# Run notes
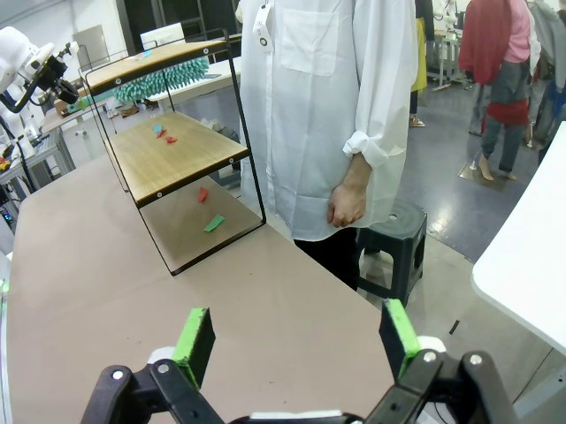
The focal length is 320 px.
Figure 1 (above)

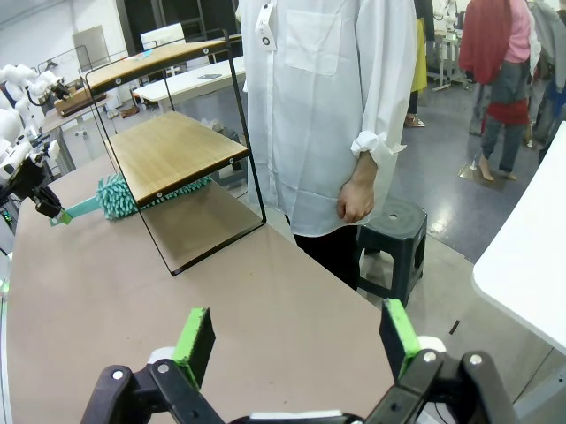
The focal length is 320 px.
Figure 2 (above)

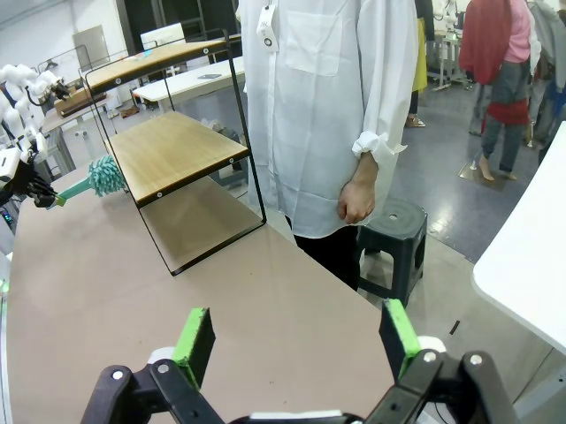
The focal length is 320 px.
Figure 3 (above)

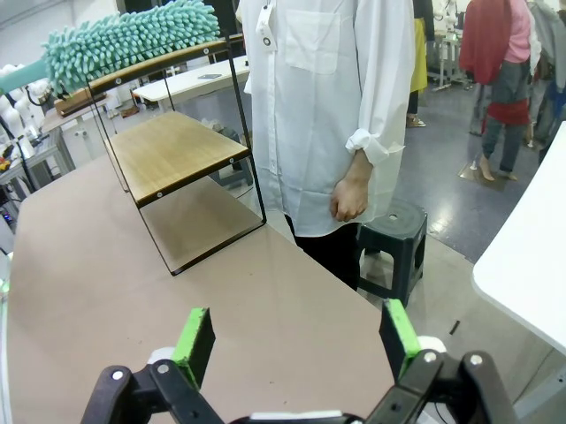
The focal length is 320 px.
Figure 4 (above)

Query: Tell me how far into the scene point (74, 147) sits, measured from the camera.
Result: 126.2 inches
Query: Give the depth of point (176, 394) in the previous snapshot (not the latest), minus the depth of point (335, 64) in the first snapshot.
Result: -19.2 inches
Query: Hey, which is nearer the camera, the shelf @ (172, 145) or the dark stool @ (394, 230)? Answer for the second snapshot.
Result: the shelf
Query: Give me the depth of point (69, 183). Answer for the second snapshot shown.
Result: 36.6 inches
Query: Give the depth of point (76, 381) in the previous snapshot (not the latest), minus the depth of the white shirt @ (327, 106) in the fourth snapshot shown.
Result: -10.1 inches
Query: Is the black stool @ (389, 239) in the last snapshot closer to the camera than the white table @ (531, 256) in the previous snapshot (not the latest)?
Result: no
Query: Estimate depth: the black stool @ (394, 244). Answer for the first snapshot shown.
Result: 46.2 inches
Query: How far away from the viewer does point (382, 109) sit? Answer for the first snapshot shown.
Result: 22.2 inches
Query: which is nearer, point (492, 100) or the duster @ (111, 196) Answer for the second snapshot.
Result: the duster @ (111, 196)
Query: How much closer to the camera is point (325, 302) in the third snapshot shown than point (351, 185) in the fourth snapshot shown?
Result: 8.8 inches
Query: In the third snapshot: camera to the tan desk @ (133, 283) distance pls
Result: 21.0 inches
